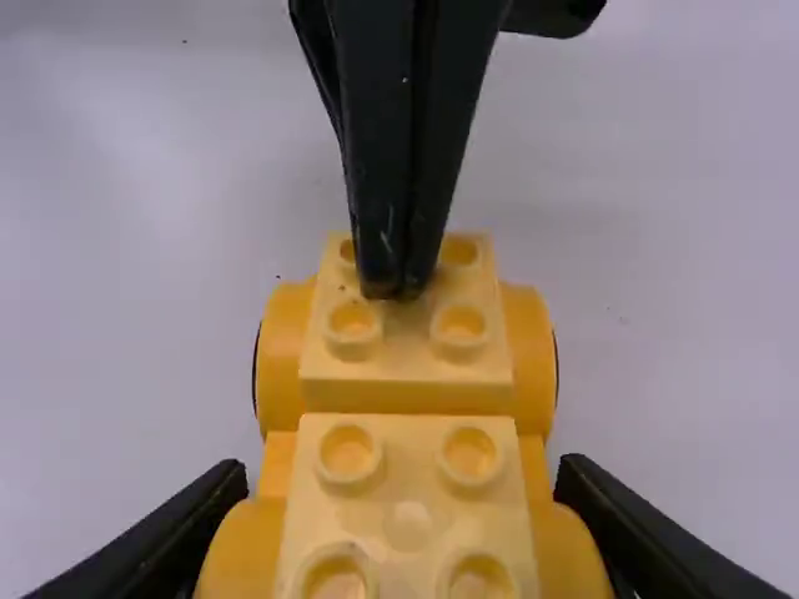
(1) How far is the yellow car @ column 406, row 388 from the end of the gripper fingers?
Solution: roughly 3.2 cm
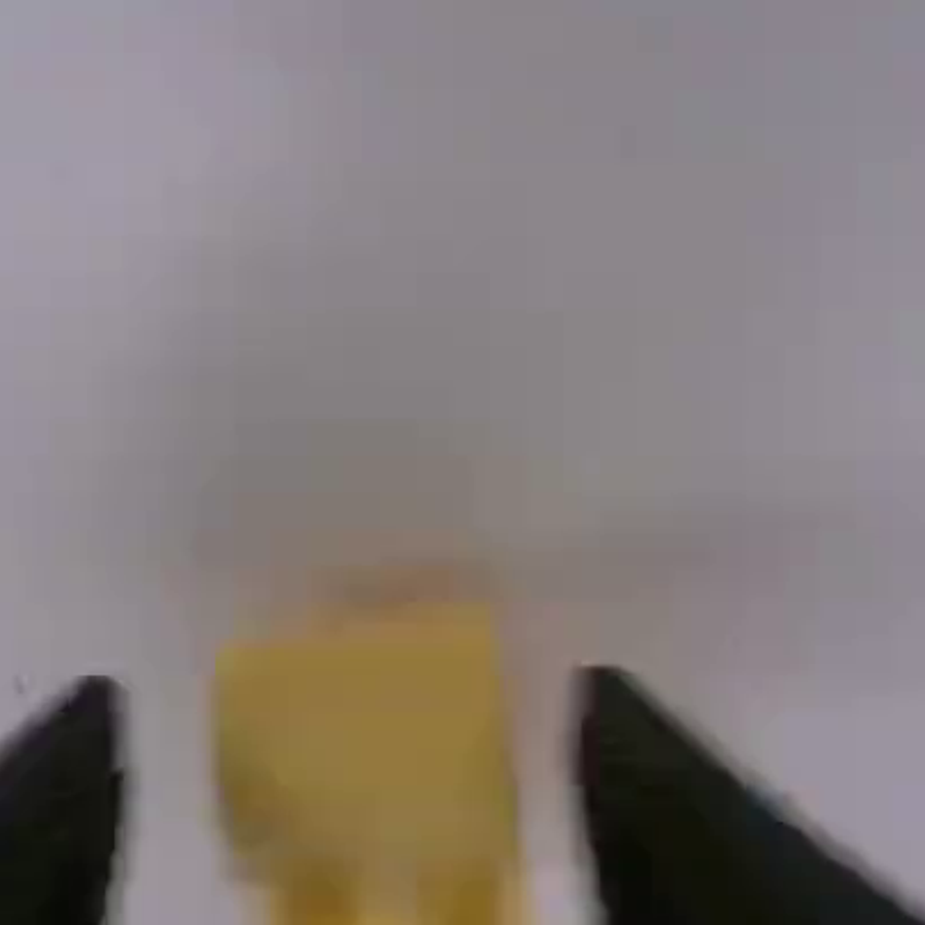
(2) How far is the yellow block @ column 367, row 738 from the end of the gripper fingers?
Solution: roughly 0.6 cm
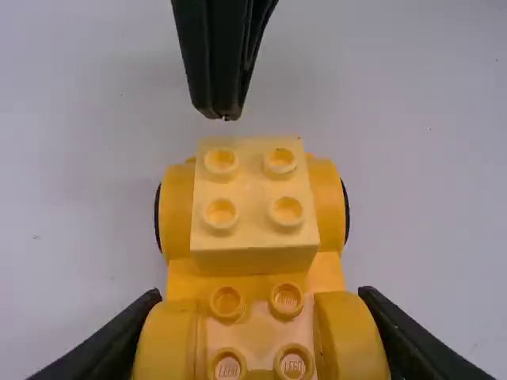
(3) How far is the yellow car @ column 253, row 257 from the end of the gripper fingers?
Solution: roughly 2.3 cm
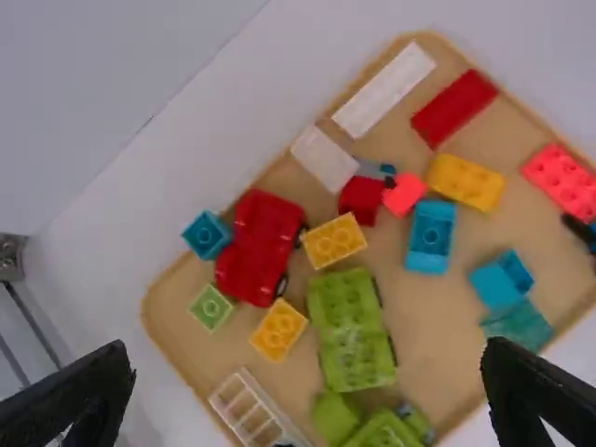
(4) How far is the red car @ column 260, row 246 from the end of the gripper fingers?
Solution: roughly 22.4 cm
